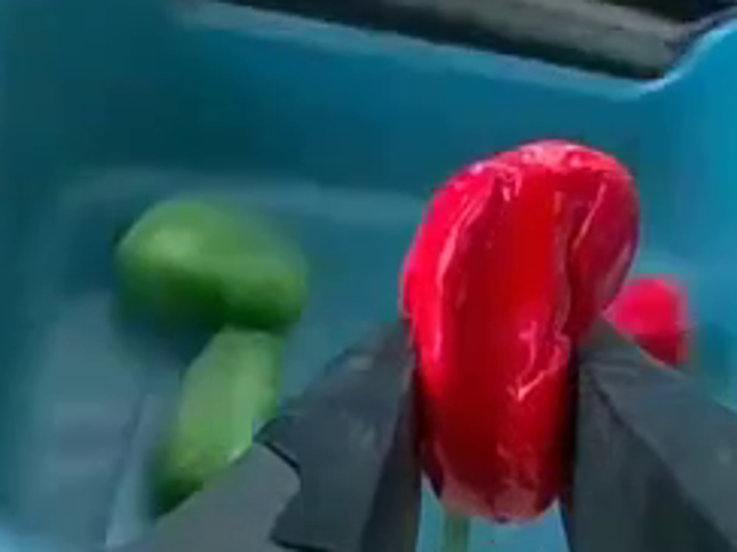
farther target (the red pepper at x=511, y=323, the blue basket at x=83, y=98):
the blue basket
farther target (the point at x=511, y=426, the point at x=350, y=286):
the point at x=350, y=286
farther target (the point at x=380, y=189, the point at x=711, y=10):
the point at x=711, y=10
farther target (the point at x=356, y=335, the point at x=28, y=77):
the point at x=356, y=335
range the blue basket at x=83, y=98 to the red pepper at x=511, y=323:
15.6 cm
depth of the point at x=626, y=526:
7.6 cm
the point at x=28, y=77–the point at x=356, y=335 distance:
9.8 cm
